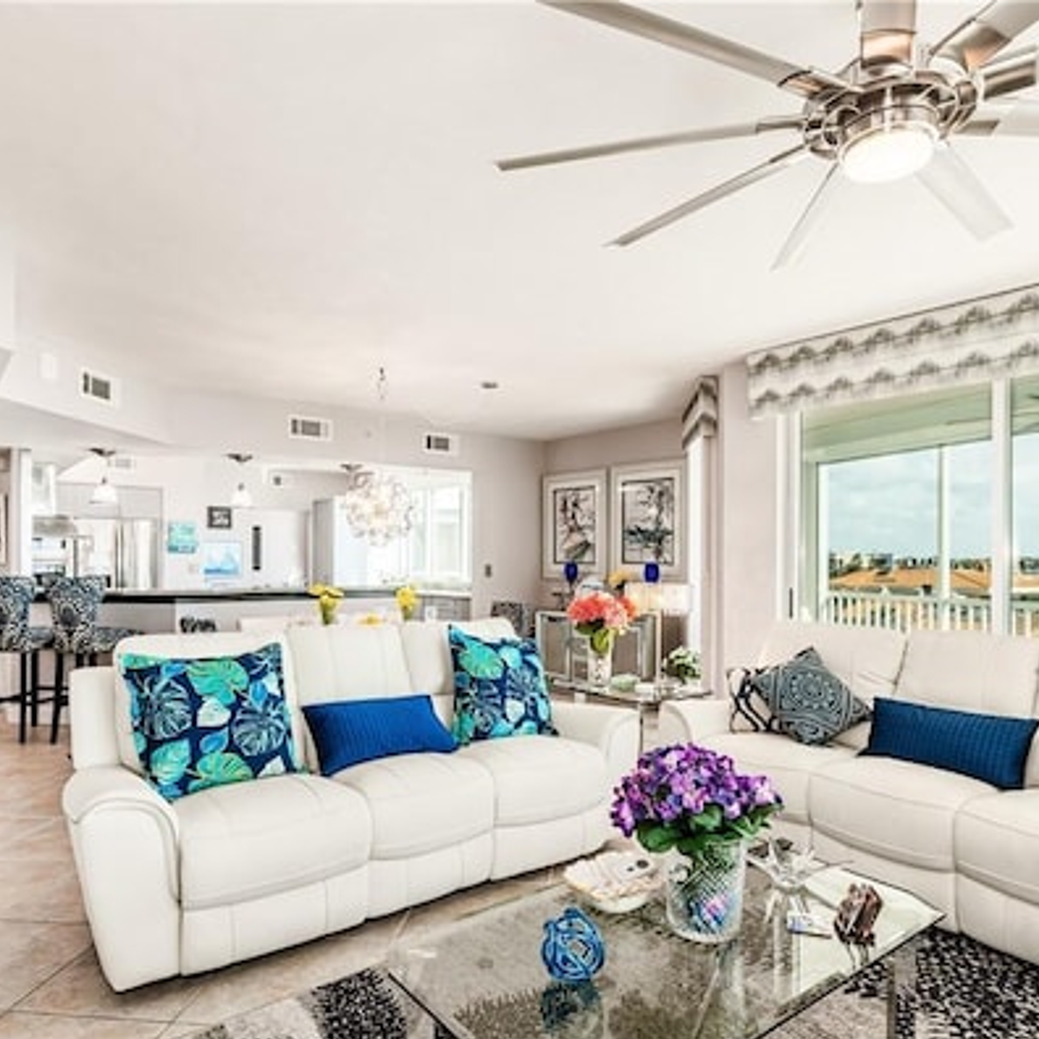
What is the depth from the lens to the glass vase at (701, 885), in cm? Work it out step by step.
Opposite edges: (713, 845), (712, 944)
True span across the line of sight ≈ 24.0 cm
Apparent span = sqrt((713 - 712)^2 + (944 - 845)^2) = 99 px
Focal length ≈ 780 px
Distance = focal length * true span / apparent span = 780 * 24.0 / 99 = 189.1 cm
